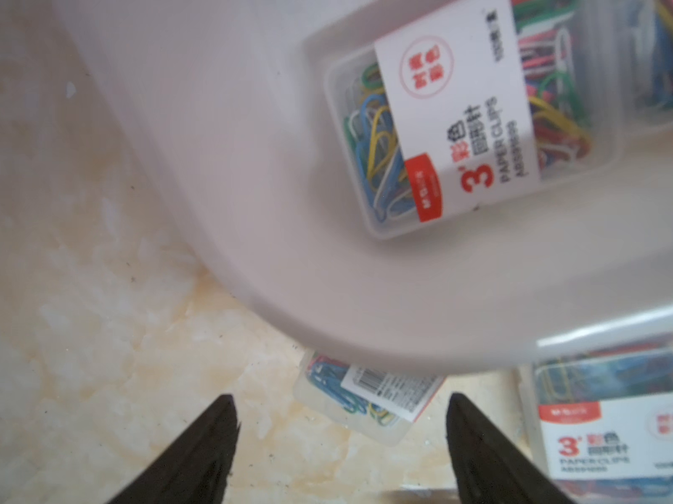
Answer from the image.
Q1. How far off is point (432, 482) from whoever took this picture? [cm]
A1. 15

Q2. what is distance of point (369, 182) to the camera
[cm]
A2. 9

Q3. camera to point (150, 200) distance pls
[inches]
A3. 5

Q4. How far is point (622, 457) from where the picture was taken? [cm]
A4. 10

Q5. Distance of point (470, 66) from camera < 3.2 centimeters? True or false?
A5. false

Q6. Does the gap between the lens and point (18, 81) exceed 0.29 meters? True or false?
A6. false

